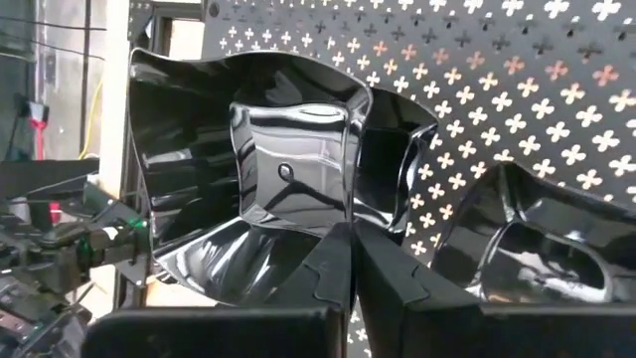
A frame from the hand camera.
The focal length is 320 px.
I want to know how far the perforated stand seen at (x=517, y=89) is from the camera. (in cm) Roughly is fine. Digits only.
14
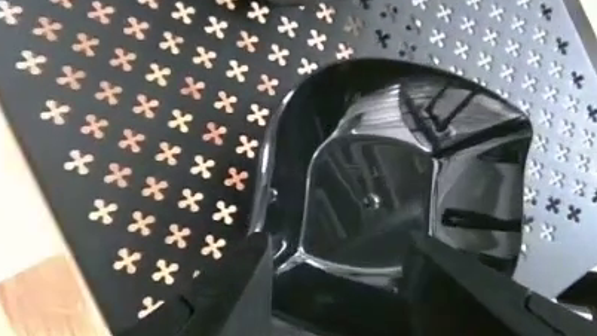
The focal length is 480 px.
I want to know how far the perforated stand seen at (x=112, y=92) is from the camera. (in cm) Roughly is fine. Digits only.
15
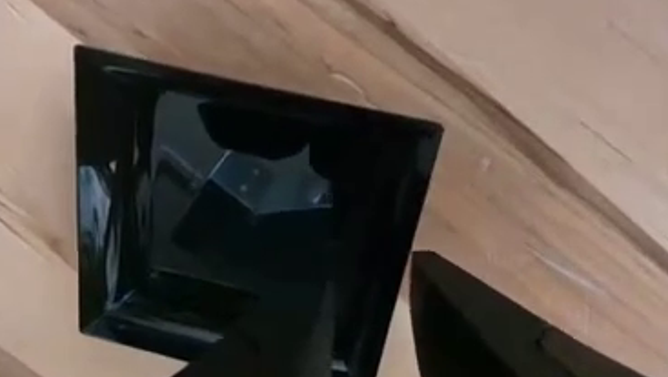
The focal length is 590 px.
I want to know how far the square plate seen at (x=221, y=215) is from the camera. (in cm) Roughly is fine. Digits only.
12
